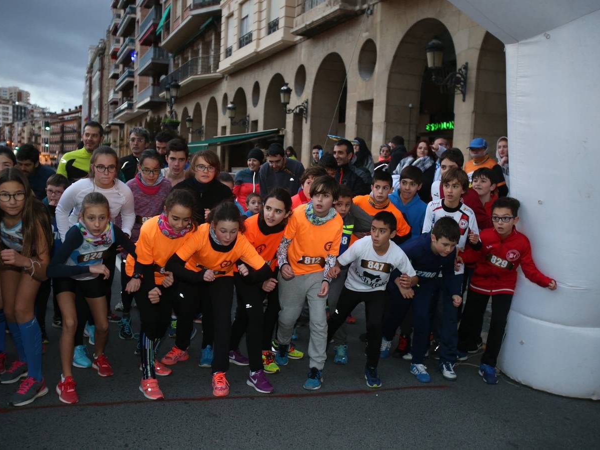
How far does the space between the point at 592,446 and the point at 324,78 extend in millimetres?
16905

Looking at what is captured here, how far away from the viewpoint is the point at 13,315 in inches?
155

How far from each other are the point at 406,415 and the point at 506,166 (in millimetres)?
4864

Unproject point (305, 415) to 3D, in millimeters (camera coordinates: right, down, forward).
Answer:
(38, 1392, 3644)

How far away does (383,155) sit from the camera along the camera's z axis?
919 centimetres

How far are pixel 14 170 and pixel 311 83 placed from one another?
1611 cm

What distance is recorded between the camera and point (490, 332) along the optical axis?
4.56 m

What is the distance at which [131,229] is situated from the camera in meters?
4.79

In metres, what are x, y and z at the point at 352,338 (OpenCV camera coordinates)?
(0.59, 1.28, 5.64)

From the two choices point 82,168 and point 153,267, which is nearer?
point 153,267

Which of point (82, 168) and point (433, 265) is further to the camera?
point (82, 168)

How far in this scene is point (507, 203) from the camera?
4.45m

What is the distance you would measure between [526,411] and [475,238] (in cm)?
154

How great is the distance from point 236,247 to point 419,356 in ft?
6.49

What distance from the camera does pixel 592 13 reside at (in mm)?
3944

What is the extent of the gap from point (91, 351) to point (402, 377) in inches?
117

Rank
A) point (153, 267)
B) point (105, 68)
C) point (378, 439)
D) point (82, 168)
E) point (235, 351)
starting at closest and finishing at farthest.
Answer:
1. point (378, 439)
2. point (153, 267)
3. point (235, 351)
4. point (82, 168)
5. point (105, 68)

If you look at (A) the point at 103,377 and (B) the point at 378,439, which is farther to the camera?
(A) the point at 103,377

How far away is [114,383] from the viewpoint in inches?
161

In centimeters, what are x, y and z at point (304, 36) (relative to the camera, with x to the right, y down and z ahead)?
(18, -718, 1899)

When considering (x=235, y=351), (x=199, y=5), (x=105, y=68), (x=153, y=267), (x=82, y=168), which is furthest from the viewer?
(x=105, y=68)

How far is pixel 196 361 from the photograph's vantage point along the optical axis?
472cm

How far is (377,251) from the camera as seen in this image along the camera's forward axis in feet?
14.4
